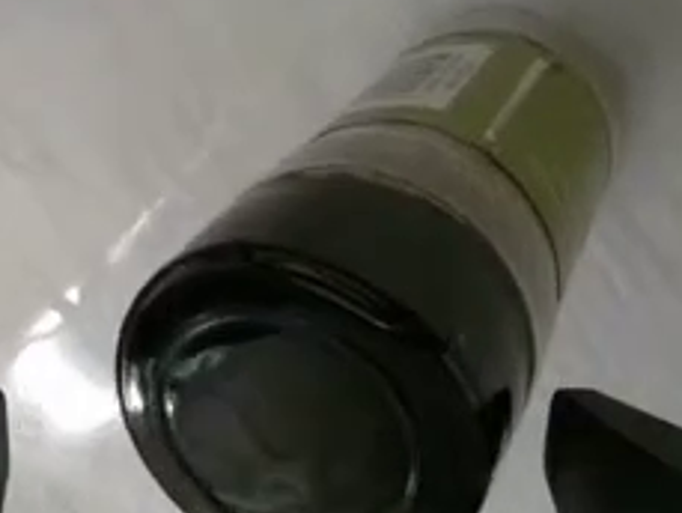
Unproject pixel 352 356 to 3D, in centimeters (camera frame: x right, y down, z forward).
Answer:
(0.1, 1.0, 9.5)

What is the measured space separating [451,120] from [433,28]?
0.184ft

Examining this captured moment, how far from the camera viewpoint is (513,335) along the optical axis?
0.361 ft

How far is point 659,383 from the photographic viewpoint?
0.20 m

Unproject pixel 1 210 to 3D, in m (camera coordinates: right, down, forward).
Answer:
(-0.090, -0.012, 0.245)

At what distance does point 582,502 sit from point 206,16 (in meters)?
0.13

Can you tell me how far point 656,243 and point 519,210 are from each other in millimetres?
70

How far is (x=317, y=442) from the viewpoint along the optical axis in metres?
0.10

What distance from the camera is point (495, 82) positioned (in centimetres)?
15.1

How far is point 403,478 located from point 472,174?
41 mm

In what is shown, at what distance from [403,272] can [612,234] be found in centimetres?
9.9

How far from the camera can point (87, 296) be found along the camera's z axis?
246 mm

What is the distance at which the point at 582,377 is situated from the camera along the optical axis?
20.2 cm

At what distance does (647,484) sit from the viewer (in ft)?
0.30

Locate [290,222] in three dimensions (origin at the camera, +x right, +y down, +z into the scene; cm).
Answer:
(-0.6, -0.4, 10.1)

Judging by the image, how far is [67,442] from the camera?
273 mm

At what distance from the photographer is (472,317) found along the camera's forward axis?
4.03 inches
